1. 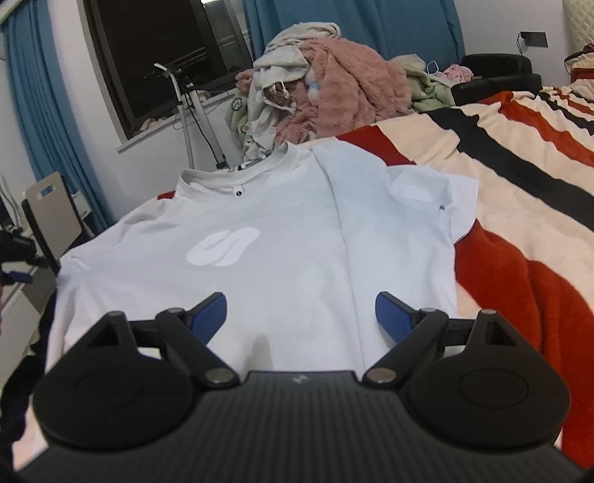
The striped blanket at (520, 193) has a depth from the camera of 27.8 cm.
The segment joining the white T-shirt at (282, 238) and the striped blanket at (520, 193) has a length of 31.6 cm.
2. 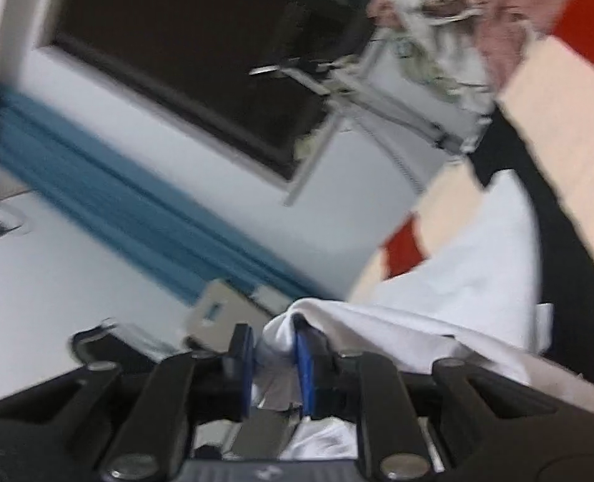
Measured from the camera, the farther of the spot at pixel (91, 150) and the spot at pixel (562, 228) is the spot at pixel (91, 150).
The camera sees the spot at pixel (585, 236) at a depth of 30.2 cm.
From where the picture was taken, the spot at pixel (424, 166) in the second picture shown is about 162.2 cm away.
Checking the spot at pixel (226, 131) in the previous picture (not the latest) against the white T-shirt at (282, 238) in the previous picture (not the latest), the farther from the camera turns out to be the spot at pixel (226, 131) in the previous picture (not the latest).
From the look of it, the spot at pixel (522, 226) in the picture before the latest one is 23.2 cm from the camera.
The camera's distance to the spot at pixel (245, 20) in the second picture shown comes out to 175.7 cm.
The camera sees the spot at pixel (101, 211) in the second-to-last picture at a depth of 147.0 cm.
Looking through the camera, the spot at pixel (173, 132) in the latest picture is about 193.3 cm away.
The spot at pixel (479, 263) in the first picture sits 20.6 cm from the camera.
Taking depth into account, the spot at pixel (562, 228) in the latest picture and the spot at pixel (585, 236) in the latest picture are 3.7 cm apart.
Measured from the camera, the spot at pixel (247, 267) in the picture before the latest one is 27.6 cm away.
